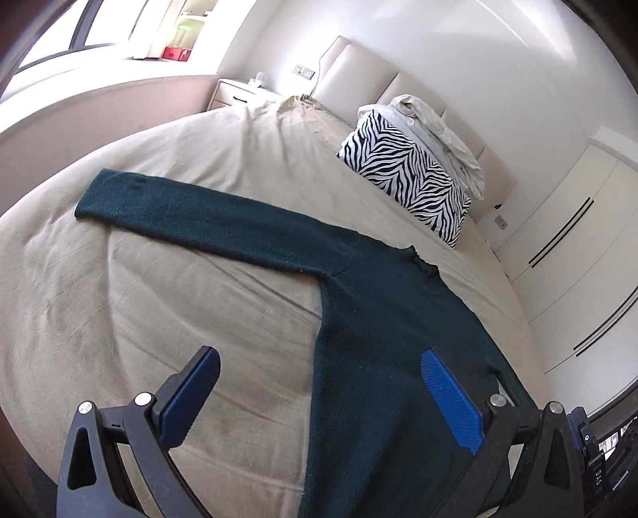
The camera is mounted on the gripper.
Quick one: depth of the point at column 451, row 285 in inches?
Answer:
24.9 in
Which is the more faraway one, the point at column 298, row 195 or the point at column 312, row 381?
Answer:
The point at column 298, row 195
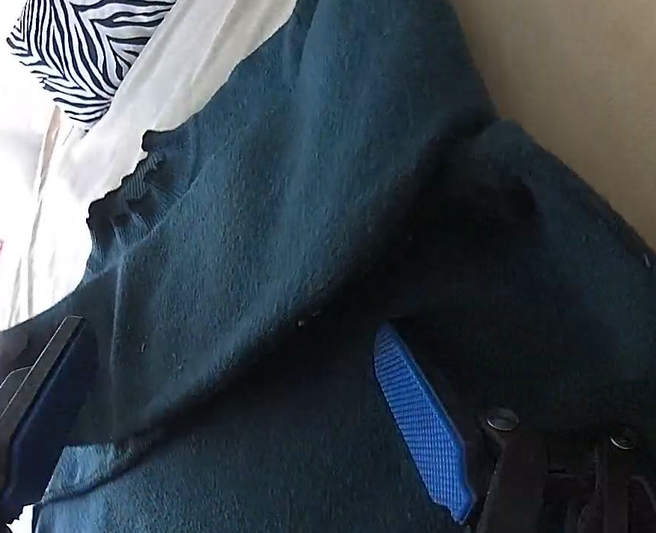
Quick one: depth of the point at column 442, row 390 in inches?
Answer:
3.7 in
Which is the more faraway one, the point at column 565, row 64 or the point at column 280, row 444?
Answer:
The point at column 280, row 444
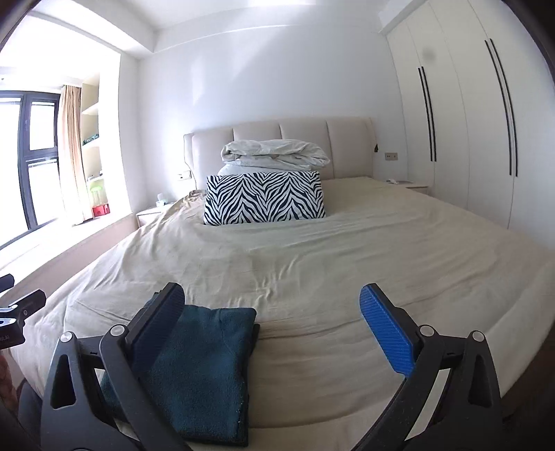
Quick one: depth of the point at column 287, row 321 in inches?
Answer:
15.6 in
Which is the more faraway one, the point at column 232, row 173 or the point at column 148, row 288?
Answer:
The point at column 232, row 173
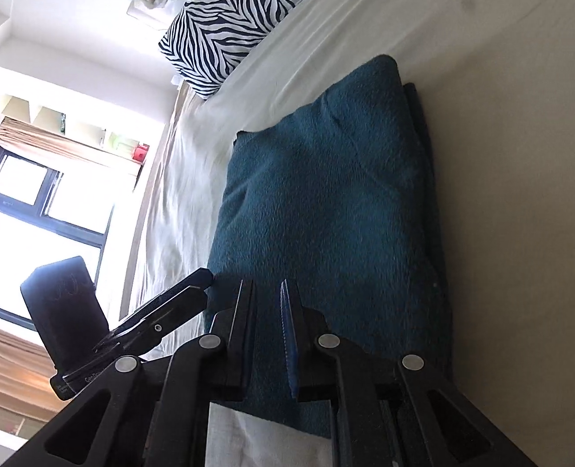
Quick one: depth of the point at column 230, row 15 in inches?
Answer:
20.4 in
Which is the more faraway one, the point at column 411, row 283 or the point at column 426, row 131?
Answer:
The point at column 426, row 131
